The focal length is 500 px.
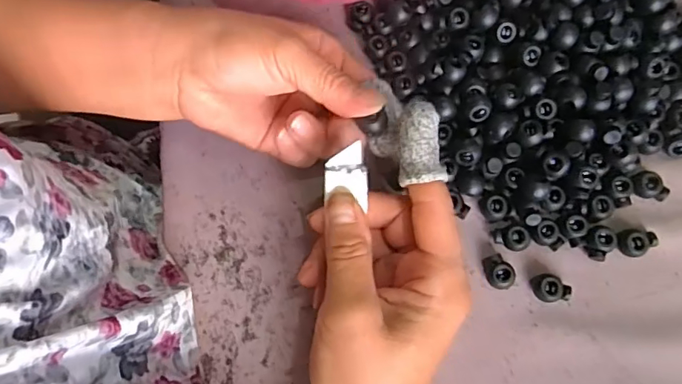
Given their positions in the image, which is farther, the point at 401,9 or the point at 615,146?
the point at 401,9

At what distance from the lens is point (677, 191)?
0.289m

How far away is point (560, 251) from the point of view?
28.6 centimetres

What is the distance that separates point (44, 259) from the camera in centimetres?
20.3

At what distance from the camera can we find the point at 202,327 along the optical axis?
0.954 feet

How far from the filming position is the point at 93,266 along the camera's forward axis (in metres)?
0.241

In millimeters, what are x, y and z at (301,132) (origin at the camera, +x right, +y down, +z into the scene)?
(-21, -31, 260)

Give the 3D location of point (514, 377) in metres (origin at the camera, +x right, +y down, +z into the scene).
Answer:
(0.095, 0.102, 0.276)

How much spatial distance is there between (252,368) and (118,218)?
0.119m

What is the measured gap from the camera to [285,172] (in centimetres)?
31.2

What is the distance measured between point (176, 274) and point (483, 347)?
0.180 meters

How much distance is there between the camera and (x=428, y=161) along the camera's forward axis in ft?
0.762

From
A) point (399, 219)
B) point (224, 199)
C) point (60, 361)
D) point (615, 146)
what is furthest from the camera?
point (224, 199)

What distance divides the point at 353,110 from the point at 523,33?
12.6cm

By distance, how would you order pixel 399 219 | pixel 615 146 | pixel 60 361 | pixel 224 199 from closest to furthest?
1. pixel 60 361
2. pixel 399 219
3. pixel 615 146
4. pixel 224 199

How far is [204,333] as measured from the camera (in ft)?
0.951

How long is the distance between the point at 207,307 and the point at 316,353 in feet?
0.329

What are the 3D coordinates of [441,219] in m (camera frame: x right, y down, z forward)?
(0.045, 0.012, 0.227)

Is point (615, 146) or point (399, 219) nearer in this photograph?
point (399, 219)

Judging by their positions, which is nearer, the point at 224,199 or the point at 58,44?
the point at 58,44

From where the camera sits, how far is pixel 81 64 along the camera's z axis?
10.54 inches
